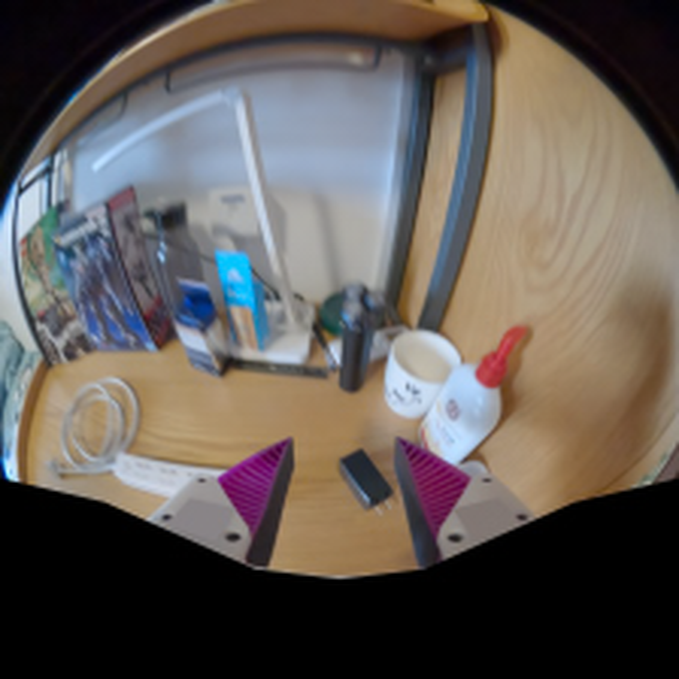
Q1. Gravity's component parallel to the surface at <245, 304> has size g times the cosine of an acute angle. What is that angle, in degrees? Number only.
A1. 2

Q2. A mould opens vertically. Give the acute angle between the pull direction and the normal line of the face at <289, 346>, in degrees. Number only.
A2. 7

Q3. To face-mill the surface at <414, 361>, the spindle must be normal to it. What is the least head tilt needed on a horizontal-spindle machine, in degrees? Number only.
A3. 84

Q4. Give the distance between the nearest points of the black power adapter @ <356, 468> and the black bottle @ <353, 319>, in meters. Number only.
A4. 0.11

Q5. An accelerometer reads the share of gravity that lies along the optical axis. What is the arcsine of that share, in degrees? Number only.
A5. 42

